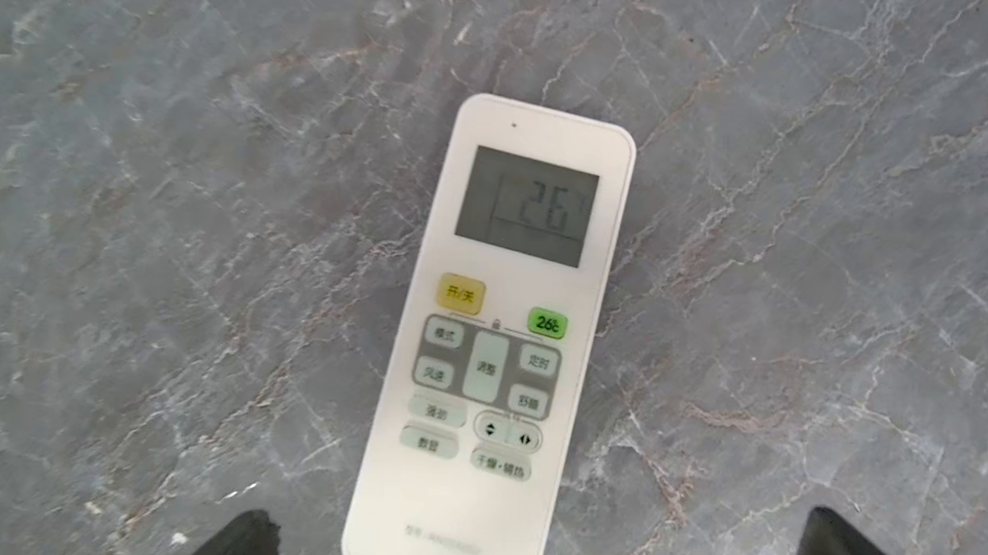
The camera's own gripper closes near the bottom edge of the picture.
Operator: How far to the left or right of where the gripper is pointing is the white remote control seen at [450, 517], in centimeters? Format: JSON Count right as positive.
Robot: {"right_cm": -2.3}
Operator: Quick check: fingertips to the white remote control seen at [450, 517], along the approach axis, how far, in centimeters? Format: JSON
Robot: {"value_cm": 3.7}
